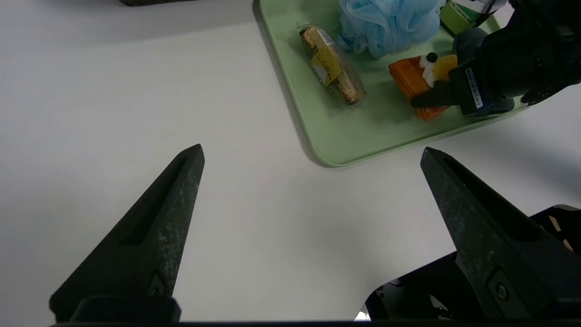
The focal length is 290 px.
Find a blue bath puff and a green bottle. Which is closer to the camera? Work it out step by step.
Blue bath puff: at (386, 22), depth ≈ 34.3 cm
Green bottle: at (459, 13), depth ≈ 42.6 cm
Depths: 34.3 < 42.6
Answer: blue bath puff
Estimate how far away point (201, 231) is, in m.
0.308
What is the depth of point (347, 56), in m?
0.405
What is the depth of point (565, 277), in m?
0.068
